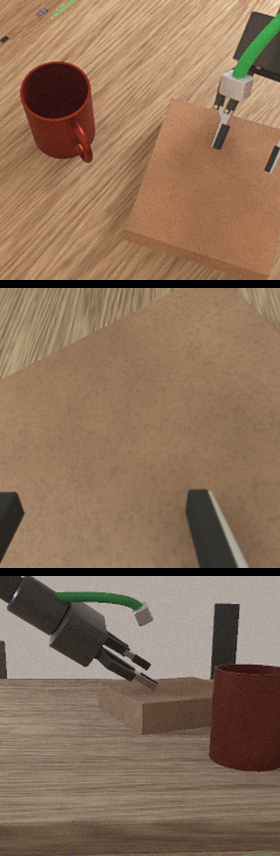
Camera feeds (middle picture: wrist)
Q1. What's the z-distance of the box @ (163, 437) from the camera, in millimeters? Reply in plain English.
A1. The depth of the box @ (163, 437) is 112 mm.

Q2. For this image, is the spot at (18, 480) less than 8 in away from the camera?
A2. yes

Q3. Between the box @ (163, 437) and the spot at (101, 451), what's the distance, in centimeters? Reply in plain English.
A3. The 3D distance between the box @ (163, 437) and the spot at (101, 451) comes to 3.2 cm.

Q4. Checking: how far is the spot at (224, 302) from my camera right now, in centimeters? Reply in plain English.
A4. Seen from the camera, the spot at (224, 302) lies at a depth of 14.0 cm.

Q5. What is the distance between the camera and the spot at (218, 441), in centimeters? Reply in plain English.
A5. Measured from the camera, the spot at (218, 441) is 10.4 cm away.

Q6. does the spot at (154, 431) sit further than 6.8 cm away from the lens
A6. yes

